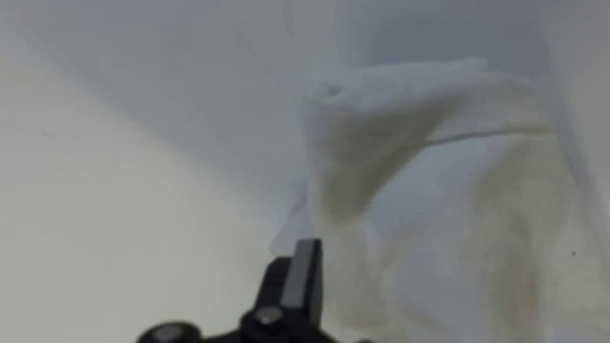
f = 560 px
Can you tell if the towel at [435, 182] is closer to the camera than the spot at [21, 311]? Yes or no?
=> Yes.
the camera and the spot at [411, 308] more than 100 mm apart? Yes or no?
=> Yes.
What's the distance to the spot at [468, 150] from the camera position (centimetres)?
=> 18.5 cm.
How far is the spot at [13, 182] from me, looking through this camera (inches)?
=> 8.8 in.
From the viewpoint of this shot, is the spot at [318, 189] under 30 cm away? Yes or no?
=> Yes.
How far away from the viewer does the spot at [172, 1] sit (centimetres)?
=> 20.5 cm.
